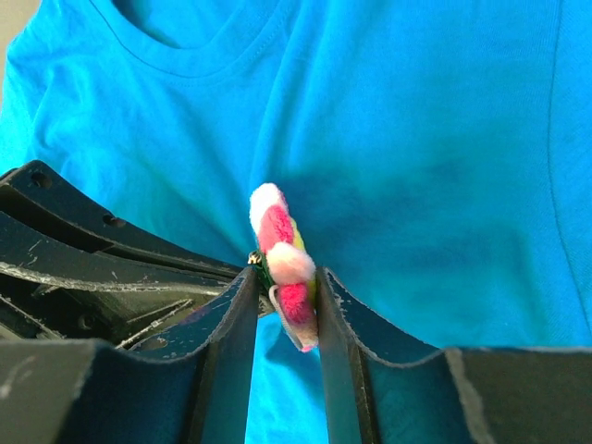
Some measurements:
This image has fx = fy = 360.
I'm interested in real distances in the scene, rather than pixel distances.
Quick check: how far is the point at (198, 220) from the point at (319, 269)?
roughly 10.0 centimeters
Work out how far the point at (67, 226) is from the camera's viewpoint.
It's roughly 15.0 centimeters from the lens.
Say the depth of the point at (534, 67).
11.4 centimeters from the camera.
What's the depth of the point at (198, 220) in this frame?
Roughly 21.2 centimeters.
